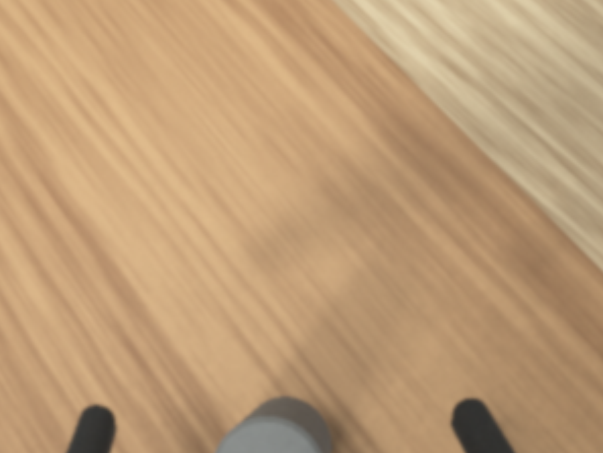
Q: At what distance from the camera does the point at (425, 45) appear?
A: The depth at the point at (425, 45) is 8.0 in.
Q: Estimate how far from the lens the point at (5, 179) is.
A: The distance between the lens and the point at (5, 179) is 8.0 in.
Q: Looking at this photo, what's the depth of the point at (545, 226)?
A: Looking through the camera, the point at (545, 226) is about 7.5 in away.
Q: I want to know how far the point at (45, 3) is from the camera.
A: Seen from the camera, the point at (45, 3) lies at a depth of 8.4 in.
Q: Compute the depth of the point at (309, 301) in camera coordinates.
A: The depth at the point at (309, 301) is 7.5 in.
